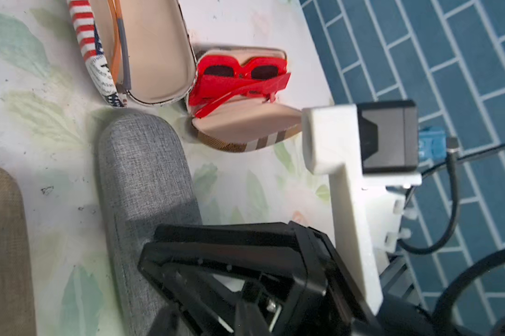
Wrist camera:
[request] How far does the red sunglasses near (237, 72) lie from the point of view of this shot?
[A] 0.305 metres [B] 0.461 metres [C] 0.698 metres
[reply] A
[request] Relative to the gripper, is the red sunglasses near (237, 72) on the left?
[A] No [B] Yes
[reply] A
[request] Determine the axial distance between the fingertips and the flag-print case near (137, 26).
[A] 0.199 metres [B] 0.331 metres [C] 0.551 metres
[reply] A
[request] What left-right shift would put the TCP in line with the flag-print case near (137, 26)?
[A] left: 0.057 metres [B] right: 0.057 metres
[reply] A
